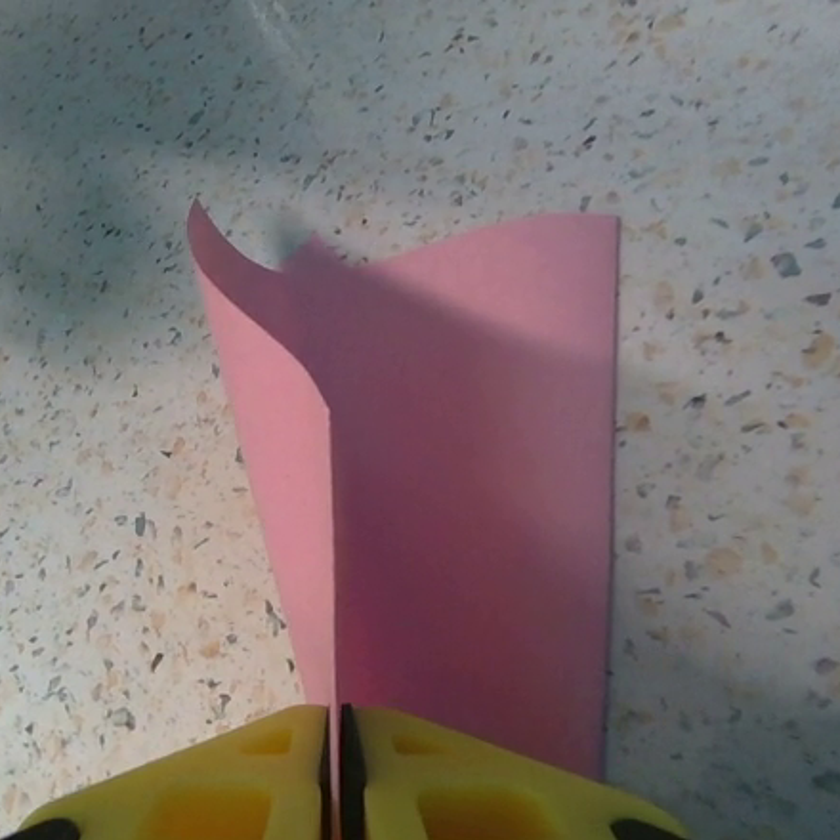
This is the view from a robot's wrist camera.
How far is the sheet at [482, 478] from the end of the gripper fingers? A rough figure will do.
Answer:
Roughly 51 mm.
